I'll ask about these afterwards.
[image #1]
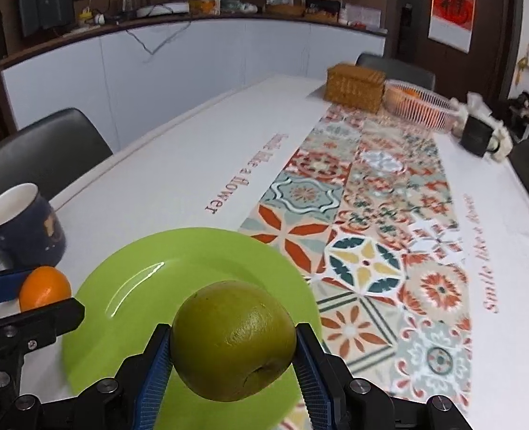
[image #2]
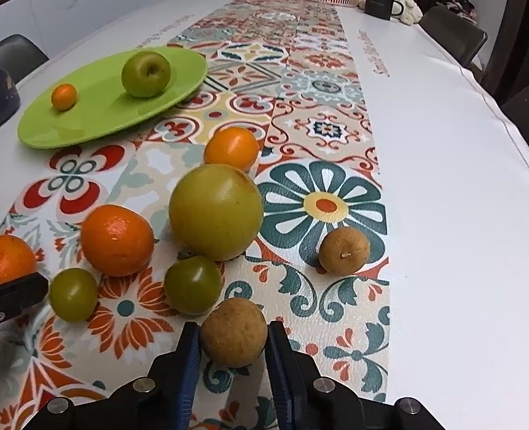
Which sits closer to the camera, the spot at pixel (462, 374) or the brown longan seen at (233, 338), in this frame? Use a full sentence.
In this photo, of the spot at pixel (462, 374) and the brown longan seen at (233, 338), the one closer to the camera is the brown longan seen at (233, 338).
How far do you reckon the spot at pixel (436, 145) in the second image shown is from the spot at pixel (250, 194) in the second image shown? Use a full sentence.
The Euclidean distance from the spot at pixel (436, 145) in the second image shown to the spot at pixel (250, 194) in the second image shown measures 22.3 cm.
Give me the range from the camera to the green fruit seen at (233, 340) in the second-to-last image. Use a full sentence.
The green fruit seen at (233, 340) in the second-to-last image lies at roughly 8.5 cm from the camera.
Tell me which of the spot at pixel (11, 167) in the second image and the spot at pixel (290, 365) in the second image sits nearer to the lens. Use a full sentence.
Between the spot at pixel (290, 365) in the second image and the spot at pixel (11, 167) in the second image, the nearer to the camera turns out to be the spot at pixel (290, 365) in the second image.
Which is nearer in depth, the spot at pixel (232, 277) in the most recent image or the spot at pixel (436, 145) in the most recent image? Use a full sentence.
The spot at pixel (232, 277) in the most recent image and the spot at pixel (436, 145) in the most recent image differ in depth, and the closer of them is the spot at pixel (232, 277) in the most recent image.
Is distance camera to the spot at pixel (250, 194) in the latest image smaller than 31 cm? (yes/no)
yes
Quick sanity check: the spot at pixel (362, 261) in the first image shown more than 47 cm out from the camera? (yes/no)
no
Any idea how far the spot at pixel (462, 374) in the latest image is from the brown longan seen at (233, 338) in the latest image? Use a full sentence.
The spot at pixel (462, 374) in the latest image and the brown longan seen at (233, 338) in the latest image are 13.7 cm apart.
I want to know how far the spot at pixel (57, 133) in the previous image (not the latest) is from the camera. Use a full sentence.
Looking through the camera, the spot at pixel (57, 133) in the previous image (not the latest) is about 41.2 cm away.
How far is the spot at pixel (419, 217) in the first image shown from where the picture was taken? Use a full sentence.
The distance from the camera to the spot at pixel (419, 217) in the first image shown is 38.2 cm.
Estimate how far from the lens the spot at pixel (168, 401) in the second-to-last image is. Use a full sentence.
The camera sees the spot at pixel (168, 401) in the second-to-last image at a depth of 17.3 cm.
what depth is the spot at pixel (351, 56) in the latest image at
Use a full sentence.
The depth of the spot at pixel (351, 56) in the latest image is 38.4 cm.
